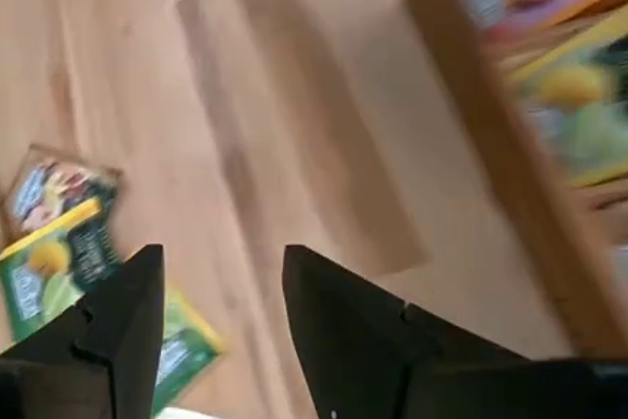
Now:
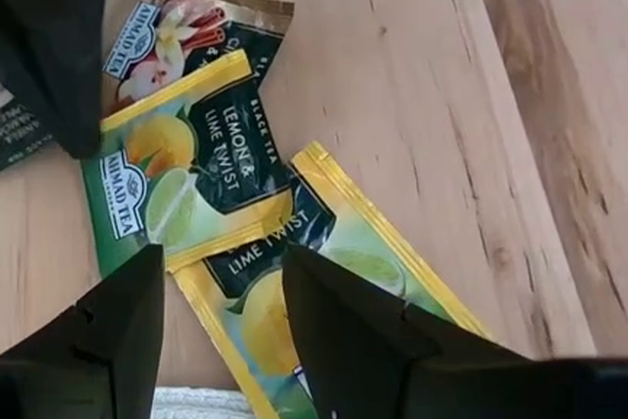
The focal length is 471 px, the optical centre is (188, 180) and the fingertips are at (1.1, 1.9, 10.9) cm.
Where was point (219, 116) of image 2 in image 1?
[82, 239]
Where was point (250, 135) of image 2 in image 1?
[100, 249]
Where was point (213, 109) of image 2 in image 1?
[79, 234]
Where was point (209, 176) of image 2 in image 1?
[78, 274]
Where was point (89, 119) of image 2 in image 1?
[3, 245]
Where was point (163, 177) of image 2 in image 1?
[51, 279]
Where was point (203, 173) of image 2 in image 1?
[74, 273]
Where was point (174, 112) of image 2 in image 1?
[56, 237]
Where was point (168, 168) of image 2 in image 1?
[54, 273]
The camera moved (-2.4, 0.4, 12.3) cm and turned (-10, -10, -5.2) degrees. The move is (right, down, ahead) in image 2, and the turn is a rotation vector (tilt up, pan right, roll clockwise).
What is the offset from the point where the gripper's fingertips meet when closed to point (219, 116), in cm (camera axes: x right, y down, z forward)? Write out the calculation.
Same point in image 1: (82, 239)
Lens distortion: small
Corrected for the turn = (82, 239) rotated by (10, 10, 5.2) degrees = (165, 150)
Shift in x = 165 - 219 = -54 px
Pixels from centre = 165 - 188 = -23 px
Depth = (focal length · move right - pixels from centre · move ahead) / shift = (471 · (-2.4) - (-23) · 12.3) / (-54) = (-1130.4 - (-282.9)) / (-54) = -847.5 / (-54) = 15.7 cm
Right of the camera = (x - centre x) · depth / focal length = (219 - 188) · 15.7 / 471 = 1.0 cm
Down from the camera = (y - centre y) · depth / focal length = (116 - 180) · 15.7 / 471 = -2.1 cm
From the fingertips = (right, down, depth) - fingertips = (1.0, -2.1, 15.7) - (1.1, 1.9, 10.9) = (-0.1, -4.0, 4.8) cm
Would the fingertips close on that exact spot? no
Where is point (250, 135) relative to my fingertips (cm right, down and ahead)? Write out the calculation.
Same point in image 1: (100, 249)
Lens distortion: small
Corrected for the turn = (100, 249) rotated by (10, 10, 5.2) degrees = (182, 161)
Shift in x = 182 - 250 = -68 px
Pixels from centre = 182 - 188 = -6 px
Depth = (focal length · move right - pixels from centre · move ahead) / shift = (471 · (-2.4) - (-6) · 12.3) / (-68) = (-1130.4 - (-73.8)) / (-68) = -1056.6 / (-68) = 15.5 cm
Right of the camera = (x - centre x) · depth / focal length = (250 - 188) · 15.5 / 471 = 2.0 cm
Down from the camera = (y - centre y) · depth / focal length = (135 - 180) · 15.5 / 471 = -1.5 cm
From the fingertips = (right, down, depth) - fingertips = (2.0, -1.5, 15.5) - (1.1, 1.9, 10.9) = (0.9, -3.4, 4.6) cm
Would the fingertips close on that exact spot? no
